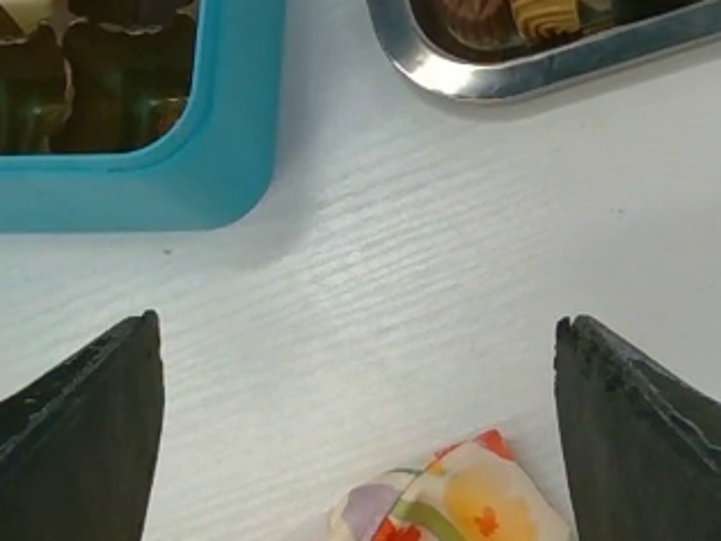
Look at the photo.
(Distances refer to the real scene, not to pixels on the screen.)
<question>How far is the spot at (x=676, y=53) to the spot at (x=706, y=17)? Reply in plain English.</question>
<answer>The distance separating the spot at (x=676, y=53) and the spot at (x=706, y=17) is roughly 0.014m.</answer>
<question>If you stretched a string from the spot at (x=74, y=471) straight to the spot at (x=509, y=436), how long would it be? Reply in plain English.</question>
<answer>Taking depth into account, the spot at (x=74, y=471) and the spot at (x=509, y=436) are 0.186m apart.</answer>
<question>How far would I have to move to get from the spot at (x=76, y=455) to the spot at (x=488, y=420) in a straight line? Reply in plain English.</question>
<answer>The distance of the spot at (x=76, y=455) from the spot at (x=488, y=420) is about 0.185m.</answer>
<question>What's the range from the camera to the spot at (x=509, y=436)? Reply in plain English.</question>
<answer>Relative to the camera, the spot at (x=509, y=436) sits at a depth of 0.274m.</answer>
